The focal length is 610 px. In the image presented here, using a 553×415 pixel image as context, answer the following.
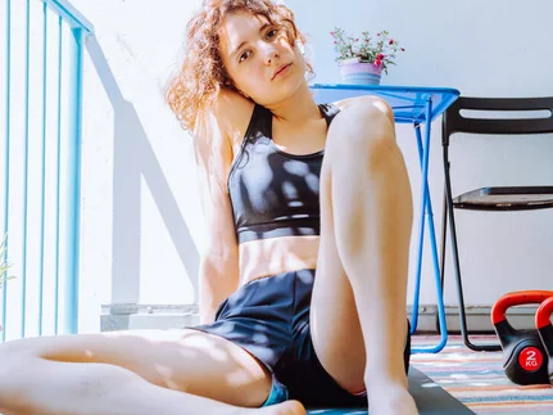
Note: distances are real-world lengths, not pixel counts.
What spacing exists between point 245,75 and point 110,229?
1301mm

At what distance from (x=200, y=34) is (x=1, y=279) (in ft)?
2.47

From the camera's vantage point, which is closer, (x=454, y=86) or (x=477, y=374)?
(x=477, y=374)

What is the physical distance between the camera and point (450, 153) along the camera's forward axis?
246 cm

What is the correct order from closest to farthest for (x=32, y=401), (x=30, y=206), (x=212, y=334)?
(x=32, y=401) → (x=212, y=334) → (x=30, y=206)

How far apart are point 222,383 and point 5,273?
0.98 metres

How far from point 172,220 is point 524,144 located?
1.42 meters

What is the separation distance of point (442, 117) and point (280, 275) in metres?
1.40

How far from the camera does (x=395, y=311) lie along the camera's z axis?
881 millimetres

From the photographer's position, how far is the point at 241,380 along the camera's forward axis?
38.2 inches

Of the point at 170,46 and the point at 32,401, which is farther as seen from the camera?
the point at 170,46

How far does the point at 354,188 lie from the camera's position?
89 cm

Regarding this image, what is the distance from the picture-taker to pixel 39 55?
2226 mm

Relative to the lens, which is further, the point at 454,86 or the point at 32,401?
the point at 454,86

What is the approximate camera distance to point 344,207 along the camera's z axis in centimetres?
89

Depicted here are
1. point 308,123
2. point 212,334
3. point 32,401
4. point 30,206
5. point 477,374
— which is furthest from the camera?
point 30,206

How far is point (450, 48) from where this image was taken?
245cm

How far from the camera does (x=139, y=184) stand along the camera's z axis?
2359mm

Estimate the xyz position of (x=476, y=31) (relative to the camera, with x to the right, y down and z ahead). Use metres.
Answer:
(0.80, -0.70, 2.46)

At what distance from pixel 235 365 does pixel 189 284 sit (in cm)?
141

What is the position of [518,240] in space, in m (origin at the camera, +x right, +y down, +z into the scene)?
(0.96, 0.13, 2.46)

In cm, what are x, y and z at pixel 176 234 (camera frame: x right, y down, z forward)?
(-39, 10, 237)

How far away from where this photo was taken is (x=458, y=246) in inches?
96.5
